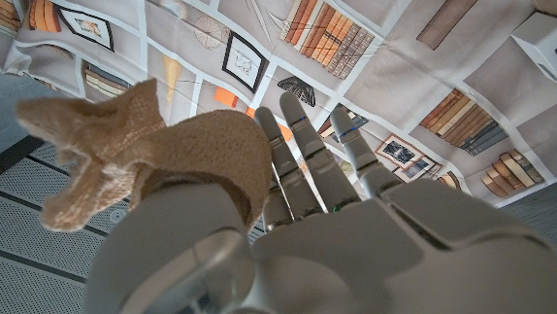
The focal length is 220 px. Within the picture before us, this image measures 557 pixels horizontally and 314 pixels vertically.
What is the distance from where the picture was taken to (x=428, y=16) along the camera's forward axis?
0.438 meters

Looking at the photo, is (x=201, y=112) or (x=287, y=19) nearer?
(x=287, y=19)

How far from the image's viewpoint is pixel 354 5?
449mm

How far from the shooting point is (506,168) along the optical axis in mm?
567

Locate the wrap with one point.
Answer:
(159, 159)

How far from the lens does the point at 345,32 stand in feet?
1.575

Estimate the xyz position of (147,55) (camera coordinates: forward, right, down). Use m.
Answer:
(0.592, -0.357, -0.252)

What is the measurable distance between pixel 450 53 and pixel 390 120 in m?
0.175

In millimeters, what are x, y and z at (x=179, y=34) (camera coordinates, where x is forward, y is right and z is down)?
(529, -241, -272)

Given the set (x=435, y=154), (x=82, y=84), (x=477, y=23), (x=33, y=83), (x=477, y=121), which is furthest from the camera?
(x=33, y=83)

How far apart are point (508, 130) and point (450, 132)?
0.131 meters

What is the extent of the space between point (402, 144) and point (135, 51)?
0.778 meters

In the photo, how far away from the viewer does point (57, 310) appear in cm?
90.2

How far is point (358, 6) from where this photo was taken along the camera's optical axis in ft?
1.471

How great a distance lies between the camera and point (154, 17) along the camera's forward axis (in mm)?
510

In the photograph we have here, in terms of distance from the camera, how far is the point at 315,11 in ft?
1.525

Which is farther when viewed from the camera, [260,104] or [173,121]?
[173,121]

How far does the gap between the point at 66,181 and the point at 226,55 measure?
49.27 inches
